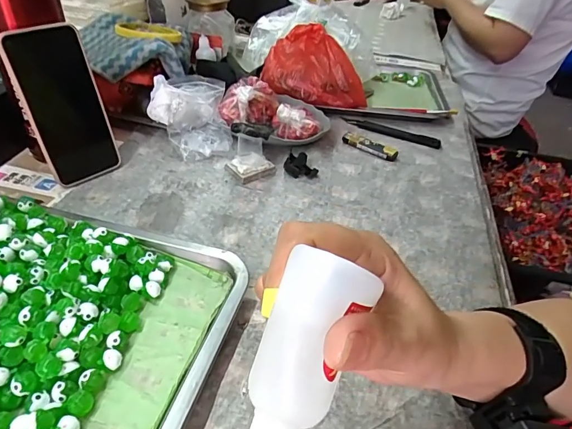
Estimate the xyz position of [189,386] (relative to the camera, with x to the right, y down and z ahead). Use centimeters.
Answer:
(-6.5, 11.5, 27.6)

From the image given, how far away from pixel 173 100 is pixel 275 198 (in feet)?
0.625

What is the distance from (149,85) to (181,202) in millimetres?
211

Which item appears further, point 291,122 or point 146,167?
point 291,122

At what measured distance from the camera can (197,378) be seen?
28.1 centimetres

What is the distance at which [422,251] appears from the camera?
0.416 m

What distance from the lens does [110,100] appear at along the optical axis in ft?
1.868

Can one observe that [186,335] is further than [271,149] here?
No

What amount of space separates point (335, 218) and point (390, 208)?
0.067 meters

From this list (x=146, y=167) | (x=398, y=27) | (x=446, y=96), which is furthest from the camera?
(x=398, y=27)

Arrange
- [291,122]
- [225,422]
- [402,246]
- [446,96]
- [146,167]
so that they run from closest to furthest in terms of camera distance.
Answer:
1. [225,422]
2. [402,246]
3. [146,167]
4. [291,122]
5. [446,96]

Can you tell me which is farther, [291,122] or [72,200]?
[291,122]

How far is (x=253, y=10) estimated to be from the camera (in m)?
1.050

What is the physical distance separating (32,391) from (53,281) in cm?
8.6

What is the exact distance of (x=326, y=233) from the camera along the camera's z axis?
0.168m

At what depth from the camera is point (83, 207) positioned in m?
0.442

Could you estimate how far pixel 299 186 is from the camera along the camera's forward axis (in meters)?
0.498

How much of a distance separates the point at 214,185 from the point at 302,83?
0.752 feet

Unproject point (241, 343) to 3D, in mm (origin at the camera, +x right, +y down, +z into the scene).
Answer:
(-35, 102, 324)

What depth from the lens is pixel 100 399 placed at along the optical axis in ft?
0.939

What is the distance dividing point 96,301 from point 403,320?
0.831 ft

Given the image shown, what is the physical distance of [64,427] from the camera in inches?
10.18

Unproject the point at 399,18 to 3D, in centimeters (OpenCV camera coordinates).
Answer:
(31.0, -53.3, 111.5)
